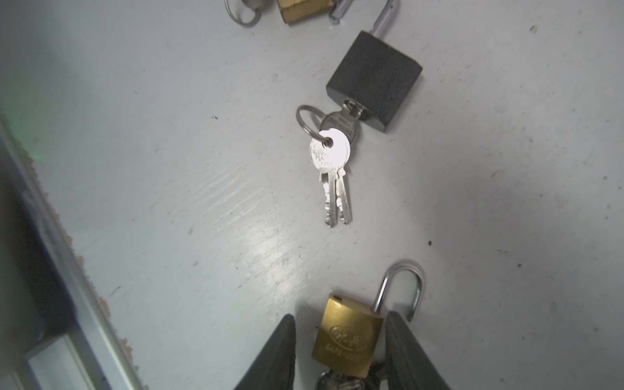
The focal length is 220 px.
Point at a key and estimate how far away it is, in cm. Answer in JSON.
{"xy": [330, 159], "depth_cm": 10.0}
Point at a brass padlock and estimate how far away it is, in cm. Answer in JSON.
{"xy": [347, 336], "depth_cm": 9.0}
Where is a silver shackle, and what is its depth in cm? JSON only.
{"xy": [410, 266], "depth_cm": 9.9}
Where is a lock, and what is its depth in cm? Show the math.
Location: (375, 75)
Edges: (353, 43), (414, 82)
Span in pixels = sqrt((414 - 353)^2 + (82 - 43)^2) = 72 px
Actual span: about 3.2 cm
Distance = focal length * actual span / span in pixels = 220 * 3.2 / 72 = 9.8 cm
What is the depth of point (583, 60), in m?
0.101
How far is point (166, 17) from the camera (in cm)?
11.1
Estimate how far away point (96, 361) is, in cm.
10.2
